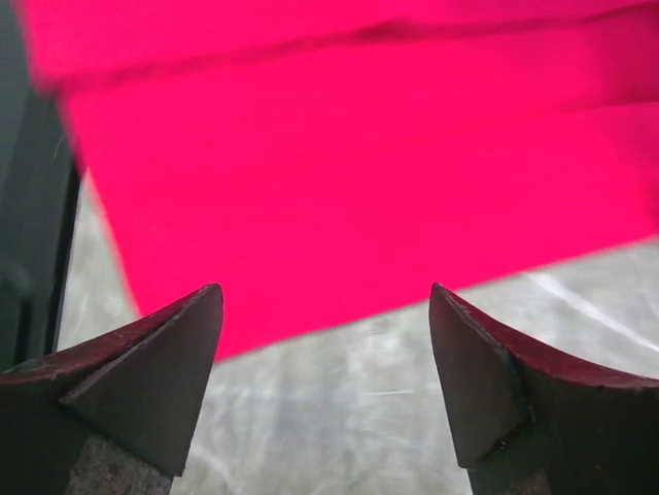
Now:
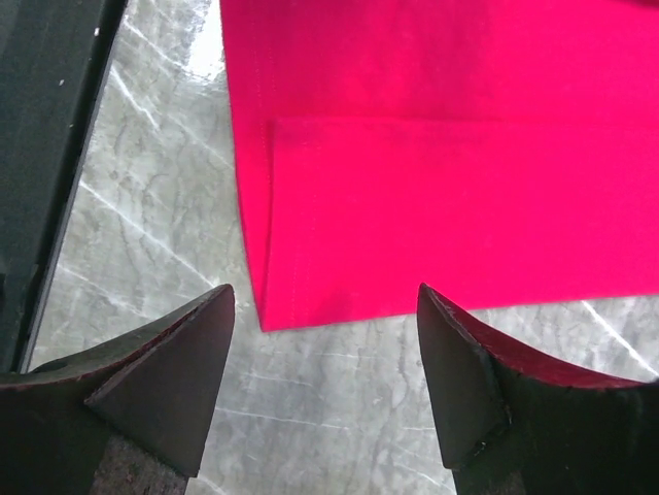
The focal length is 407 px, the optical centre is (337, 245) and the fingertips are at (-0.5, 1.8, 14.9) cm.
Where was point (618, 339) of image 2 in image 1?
[563, 295]
